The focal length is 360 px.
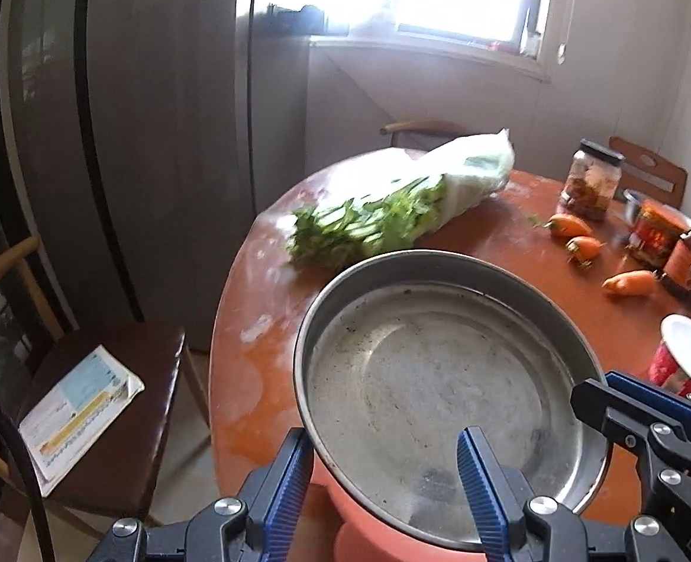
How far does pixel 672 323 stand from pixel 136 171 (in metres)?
1.116

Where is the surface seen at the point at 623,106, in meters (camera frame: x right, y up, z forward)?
(1.123, 0.815, 1.078)

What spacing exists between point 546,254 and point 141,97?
0.931m

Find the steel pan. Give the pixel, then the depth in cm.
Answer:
(439, 378), 14.9 cm

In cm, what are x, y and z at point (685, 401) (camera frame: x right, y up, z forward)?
(13.6, -4.2, 9.2)

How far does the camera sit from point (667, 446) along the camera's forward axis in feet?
0.228

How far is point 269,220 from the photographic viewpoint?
1.453 ft

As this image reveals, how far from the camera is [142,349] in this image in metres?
0.680

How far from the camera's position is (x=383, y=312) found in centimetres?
16.9

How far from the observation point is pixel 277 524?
7.1cm

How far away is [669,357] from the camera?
22.0 centimetres

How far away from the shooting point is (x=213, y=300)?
3.558ft

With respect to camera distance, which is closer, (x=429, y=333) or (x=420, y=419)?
(x=420, y=419)

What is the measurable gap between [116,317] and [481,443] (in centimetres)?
142.7

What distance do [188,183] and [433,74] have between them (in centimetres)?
95.6

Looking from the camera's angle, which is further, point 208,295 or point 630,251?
point 208,295

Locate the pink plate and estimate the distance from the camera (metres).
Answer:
(391, 556), 0.123 metres

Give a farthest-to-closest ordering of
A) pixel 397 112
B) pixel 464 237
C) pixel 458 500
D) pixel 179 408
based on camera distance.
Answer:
1. pixel 397 112
2. pixel 179 408
3. pixel 464 237
4. pixel 458 500

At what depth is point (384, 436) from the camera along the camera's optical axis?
12.8cm
